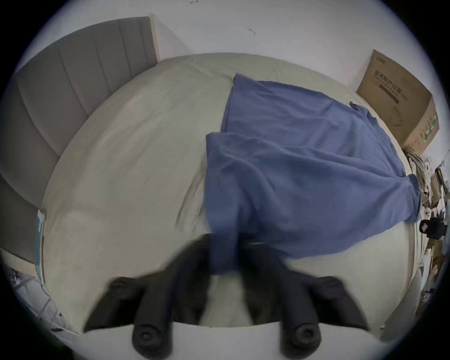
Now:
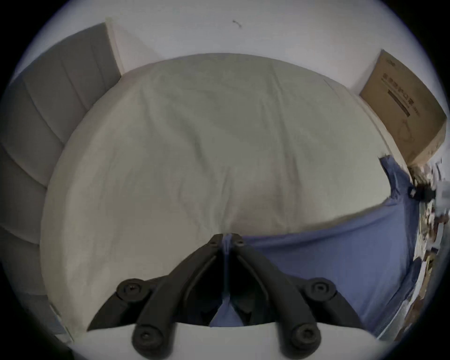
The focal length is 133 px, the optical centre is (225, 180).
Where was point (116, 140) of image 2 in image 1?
[178, 80]
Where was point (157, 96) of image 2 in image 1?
[202, 68]
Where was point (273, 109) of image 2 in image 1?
[276, 78]
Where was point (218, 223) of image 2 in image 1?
[249, 99]
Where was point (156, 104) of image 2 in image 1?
[203, 70]
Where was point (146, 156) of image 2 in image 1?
[204, 83]
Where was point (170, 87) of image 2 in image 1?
[210, 65]
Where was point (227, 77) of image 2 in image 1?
[247, 64]
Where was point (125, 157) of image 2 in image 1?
[189, 83]
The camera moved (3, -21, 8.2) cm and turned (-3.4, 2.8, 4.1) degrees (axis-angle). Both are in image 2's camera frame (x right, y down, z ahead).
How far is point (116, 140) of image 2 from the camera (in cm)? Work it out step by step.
Same point in image 1: (178, 80)
Lens distortion: too large to triangulate
Depth by eye ≈ 17.8 cm
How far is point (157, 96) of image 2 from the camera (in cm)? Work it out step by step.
Same point in image 1: (202, 68)
Lens distortion: too large to triangulate
Depth by eye ≈ 23.4 cm
